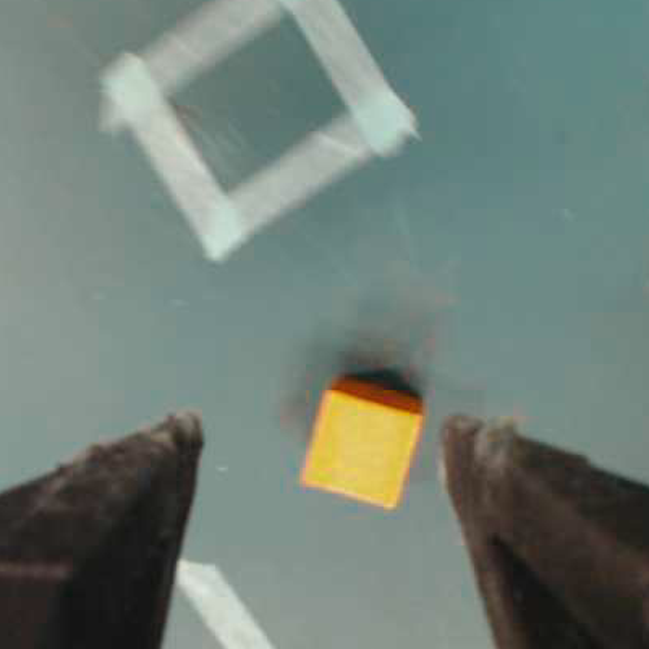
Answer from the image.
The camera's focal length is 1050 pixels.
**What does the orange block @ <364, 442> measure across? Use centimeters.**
Close to 2.7 centimeters.

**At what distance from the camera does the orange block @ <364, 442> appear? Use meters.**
Roughly 0.279 meters from the viewpoint.

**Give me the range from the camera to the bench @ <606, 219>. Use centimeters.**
Looks like 28.0 centimeters.

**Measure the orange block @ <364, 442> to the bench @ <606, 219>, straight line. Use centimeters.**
I get 8.8 centimeters.

